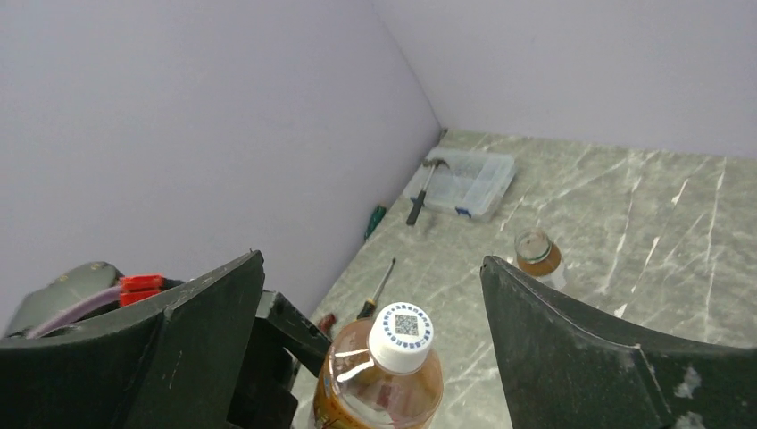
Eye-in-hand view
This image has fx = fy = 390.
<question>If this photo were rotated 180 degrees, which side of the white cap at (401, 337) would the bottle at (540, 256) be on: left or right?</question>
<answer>left</answer>
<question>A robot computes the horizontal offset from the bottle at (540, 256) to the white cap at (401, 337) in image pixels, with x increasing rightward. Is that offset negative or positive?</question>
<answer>negative</answer>
